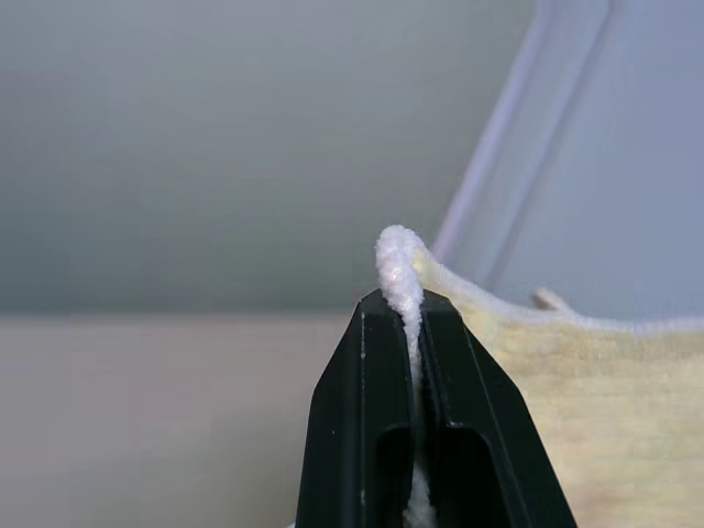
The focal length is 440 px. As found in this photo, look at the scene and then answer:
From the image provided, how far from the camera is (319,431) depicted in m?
0.061

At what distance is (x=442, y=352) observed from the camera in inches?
2.78

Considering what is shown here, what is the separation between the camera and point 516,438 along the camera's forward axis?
0.061 meters

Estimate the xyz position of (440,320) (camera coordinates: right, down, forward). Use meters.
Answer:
(0.016, 0.010, 0.077)

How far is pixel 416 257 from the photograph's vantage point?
9.9cm

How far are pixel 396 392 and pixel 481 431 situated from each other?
1.3 cm

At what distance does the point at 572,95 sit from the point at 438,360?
686 mm

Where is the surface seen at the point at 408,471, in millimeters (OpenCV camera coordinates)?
(8, 30, 63)

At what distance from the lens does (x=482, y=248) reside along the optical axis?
2.651 feet

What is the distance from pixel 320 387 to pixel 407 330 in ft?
0.061

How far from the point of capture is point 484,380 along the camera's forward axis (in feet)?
0.221

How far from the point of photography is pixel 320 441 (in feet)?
0.196

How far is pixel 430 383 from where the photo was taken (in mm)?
67

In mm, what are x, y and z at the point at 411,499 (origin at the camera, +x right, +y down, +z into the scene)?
(9, 36, 67)

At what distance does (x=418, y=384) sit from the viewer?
0.070 meters
